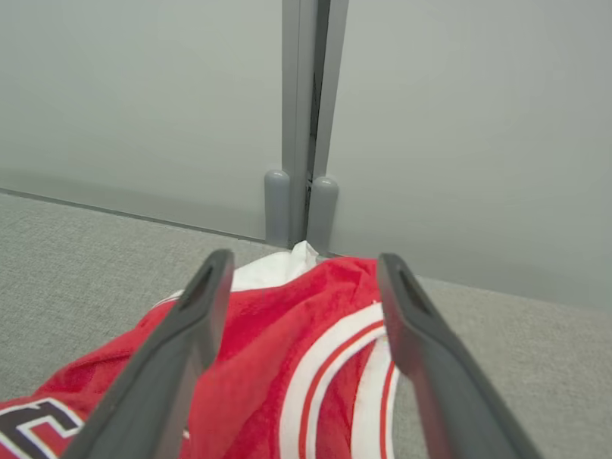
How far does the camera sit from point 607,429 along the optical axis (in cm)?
21.7

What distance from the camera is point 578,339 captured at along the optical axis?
26.2 centimetres

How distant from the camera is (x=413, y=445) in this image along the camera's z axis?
0.196 metres

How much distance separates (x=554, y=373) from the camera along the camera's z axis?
0.243 metres

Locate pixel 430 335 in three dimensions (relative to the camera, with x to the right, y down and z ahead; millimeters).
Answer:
(26, 22, 75)

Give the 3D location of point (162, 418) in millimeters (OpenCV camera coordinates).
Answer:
(-25, 33, 62)

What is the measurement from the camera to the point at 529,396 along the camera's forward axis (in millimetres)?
229

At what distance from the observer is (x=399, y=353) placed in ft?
0.273

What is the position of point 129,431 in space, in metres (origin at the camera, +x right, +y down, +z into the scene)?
(-0.029, 0.033, 0.058)

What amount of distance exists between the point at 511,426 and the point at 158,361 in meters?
0.064

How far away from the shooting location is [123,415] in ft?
0.195

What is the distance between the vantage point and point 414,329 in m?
0.078

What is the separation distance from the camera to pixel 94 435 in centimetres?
5.6
